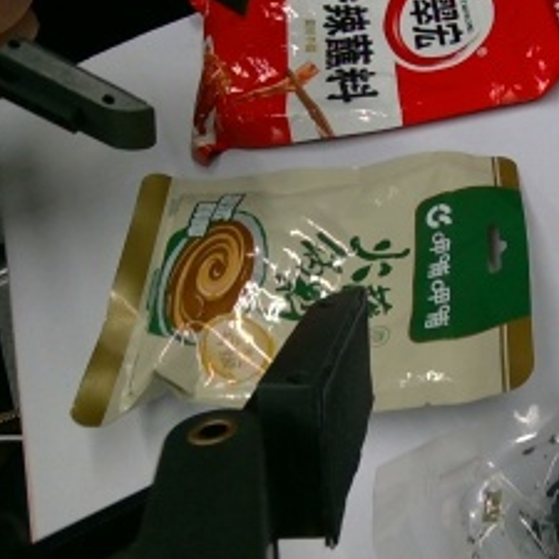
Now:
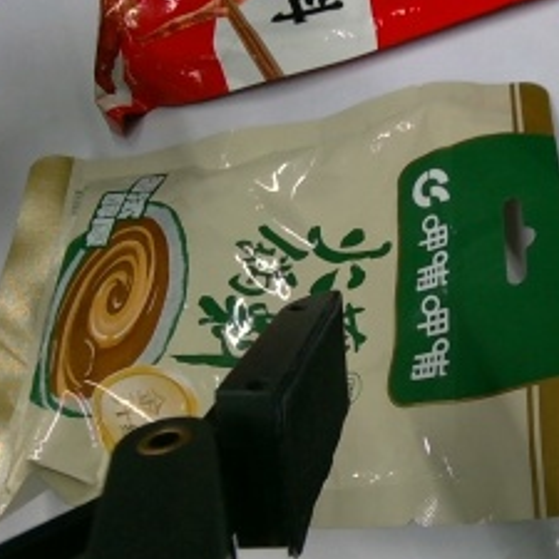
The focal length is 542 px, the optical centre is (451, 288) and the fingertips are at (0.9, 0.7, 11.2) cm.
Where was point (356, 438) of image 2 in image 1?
[389, 362]
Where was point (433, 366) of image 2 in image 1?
[439, 320]
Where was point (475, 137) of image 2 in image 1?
[469, 187]
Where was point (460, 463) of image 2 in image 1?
[457, 372]
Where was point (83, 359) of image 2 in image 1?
[194, 306]
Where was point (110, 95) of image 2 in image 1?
[202, 136]
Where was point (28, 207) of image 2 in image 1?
[139, 207]
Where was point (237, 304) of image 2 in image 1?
[302, 281]
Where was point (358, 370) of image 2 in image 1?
[386, 325]
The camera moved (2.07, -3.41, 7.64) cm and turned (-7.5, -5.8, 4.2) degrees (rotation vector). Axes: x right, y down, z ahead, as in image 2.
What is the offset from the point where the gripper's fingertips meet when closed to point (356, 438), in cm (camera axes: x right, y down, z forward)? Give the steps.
Same point in image 1: (389, 362)
Lens distortion: small
Without the rotation = (389, 362) rotated by (7.5, 5.8, -4.2) degrees = (447, 293)
Disparity in y = 293 − 438 = -145 px
Pixels from centre = 293 − 288 = 5 px
Depth = (focal length × move down − pixels from centre × move ahead) ÷ disparity = (542 × (-3.41) − 5 × 7.64) ÷ (-145) = (-1848.22 − 38.2) ÷ (-145) = -1886.42 ÷ (-145) = 13.0 cm
Right of the camera = (x − centre x) × depth ÷ focal length = (356 − 451) × 13.0 ÷ 542 = -2.3 cm
Down from the camera = (y − centre y) × depth ÷ focal length = (438 − 288) × 13.0 ÷ 542 = 3.6 cm
From the fingertips = (right, down, depth) − fingertips = (-2.3, 3.6, 13.0) − (0.9, 0.7, 11.2) = (-3.2, 2.9, 1.8) cm
Would the fingertips close on that exact spot? no
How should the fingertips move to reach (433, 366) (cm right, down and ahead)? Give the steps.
Same point in image 1: (439, 320)
Lens distortion: small
Without the rotation = (439, 320) rotated by (7.5, 5.8, -4.2) degrees = (494, 248)
Disparity in y = 248 − 366 = -118 px
Pixels from centre = 248 − 288 = -40 px
Depth = (focal length × move down − pixels from centre × move ahead) ÷ disparity = (542 × (-3.41) − (-40) × 7.64) ÷ (-118) = (-1848.22 − (-305.6)) ÷ (-118) = -1542.62 ÷ (-118) = 13.1 cm
Right of the camera = (x − centre x) × depth ÷ focal length = (433 − 451) × 13.1 ÷ 542 = -0.4 cm
Down from the camera = (y − centre y) × depth ÷ focal length = (366 − 288) × 13.1 ÷ 542 = 1.9 cm
From the fingertips = (right, down, depth) − fingertips = (-0.4, 1.9, 13.1) − (0.9, 0.7, 11.2) = (-1.3, 1.2, 1.9) cm
Would the fingertips close on that exact spot? maybe
